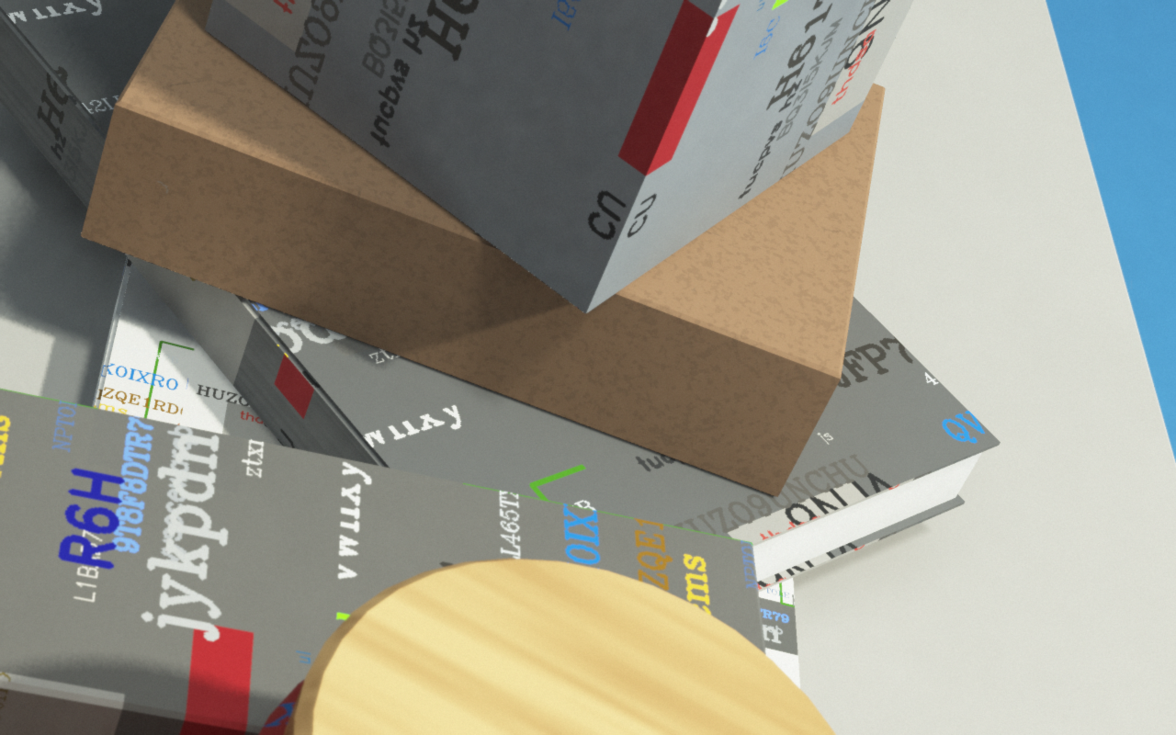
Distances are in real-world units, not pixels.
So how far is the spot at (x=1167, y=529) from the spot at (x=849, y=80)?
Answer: 0.157 metres
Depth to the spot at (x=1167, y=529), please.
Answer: 0.654 metres
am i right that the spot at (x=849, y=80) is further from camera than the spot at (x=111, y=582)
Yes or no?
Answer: yes
